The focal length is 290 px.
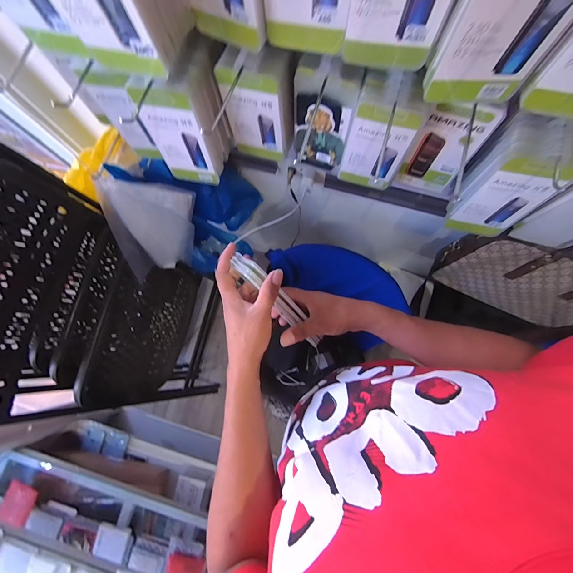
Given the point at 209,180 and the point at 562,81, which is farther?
the point at 209,180

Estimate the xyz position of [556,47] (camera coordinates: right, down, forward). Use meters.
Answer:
(0.233, -0.207, 0.246)

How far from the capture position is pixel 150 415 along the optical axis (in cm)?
135.9

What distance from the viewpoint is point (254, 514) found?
1.095 feet

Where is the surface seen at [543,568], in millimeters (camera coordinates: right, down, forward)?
(118, 129, 131)

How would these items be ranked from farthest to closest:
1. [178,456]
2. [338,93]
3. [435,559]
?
[178,456]
[338,93]
[435,559]

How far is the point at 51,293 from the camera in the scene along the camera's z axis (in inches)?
27.70

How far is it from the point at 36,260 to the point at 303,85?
696 mm

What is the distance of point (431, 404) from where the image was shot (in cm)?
23.7

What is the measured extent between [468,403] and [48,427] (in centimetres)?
128.6

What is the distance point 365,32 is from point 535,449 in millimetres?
377

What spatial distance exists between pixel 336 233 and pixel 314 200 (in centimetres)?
22.0

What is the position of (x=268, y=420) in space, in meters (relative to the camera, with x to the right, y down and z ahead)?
(-0.086, 0.625, 1.328)

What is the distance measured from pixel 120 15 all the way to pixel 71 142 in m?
0.705

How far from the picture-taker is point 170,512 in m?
0.835

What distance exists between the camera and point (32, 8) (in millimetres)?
293

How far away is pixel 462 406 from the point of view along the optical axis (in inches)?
8.78

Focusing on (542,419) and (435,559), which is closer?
(435,559)

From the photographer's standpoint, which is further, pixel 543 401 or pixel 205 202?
pixel 205 202

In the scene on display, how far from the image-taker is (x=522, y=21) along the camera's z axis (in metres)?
0.230

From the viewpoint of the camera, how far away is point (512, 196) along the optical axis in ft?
1.302

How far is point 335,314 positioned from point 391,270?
2.581 ft

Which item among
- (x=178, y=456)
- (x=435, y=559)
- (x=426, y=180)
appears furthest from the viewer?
(x=178, y=456)
